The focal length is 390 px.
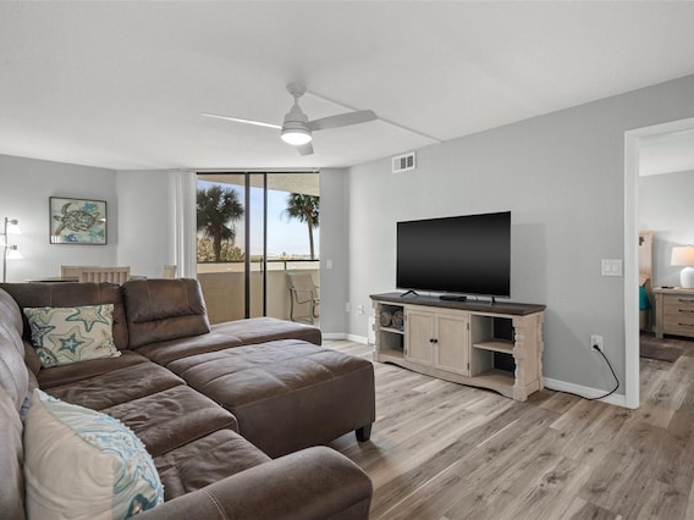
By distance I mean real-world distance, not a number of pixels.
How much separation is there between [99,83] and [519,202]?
3544 mm

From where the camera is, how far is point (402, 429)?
8.62 feet

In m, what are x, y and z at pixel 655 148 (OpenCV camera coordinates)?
(3.56, -1.29, 4.36)

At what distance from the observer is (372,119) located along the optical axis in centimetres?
263

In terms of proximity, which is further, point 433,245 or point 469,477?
point 433,245

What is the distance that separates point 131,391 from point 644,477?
267 centimetres

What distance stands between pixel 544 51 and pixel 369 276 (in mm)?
3359

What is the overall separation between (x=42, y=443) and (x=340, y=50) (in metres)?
2.31

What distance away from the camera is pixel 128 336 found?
2.87m

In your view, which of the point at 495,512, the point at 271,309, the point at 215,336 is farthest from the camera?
the point at 271,309

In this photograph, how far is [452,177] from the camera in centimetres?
414

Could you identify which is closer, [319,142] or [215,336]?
[215,336]

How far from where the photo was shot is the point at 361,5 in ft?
6.35

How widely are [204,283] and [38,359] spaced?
3.73 meters

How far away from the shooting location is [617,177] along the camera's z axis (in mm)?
2960

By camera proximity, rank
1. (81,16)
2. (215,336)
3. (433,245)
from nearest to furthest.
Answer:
(81,16) < (215,336) < (433,245)

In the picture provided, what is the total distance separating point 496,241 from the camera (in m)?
3.45

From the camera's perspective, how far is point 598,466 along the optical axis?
6.89ft

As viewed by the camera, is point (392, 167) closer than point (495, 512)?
No

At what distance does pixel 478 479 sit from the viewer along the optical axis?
2031 mm

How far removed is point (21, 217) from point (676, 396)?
7.47 meters

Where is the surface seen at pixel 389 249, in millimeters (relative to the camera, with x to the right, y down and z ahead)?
(538, -131, 4910)

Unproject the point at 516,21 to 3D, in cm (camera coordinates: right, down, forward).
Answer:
(90, -127, 204)
